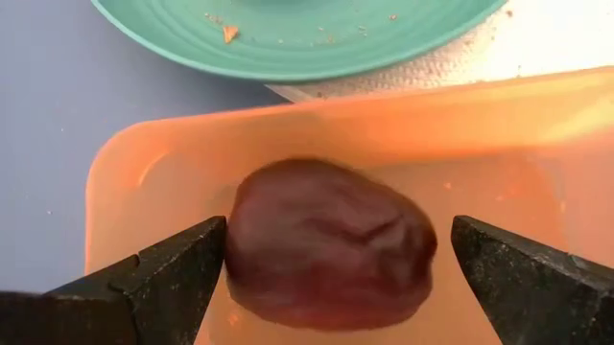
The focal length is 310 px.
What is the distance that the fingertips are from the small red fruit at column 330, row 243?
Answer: 17 mm
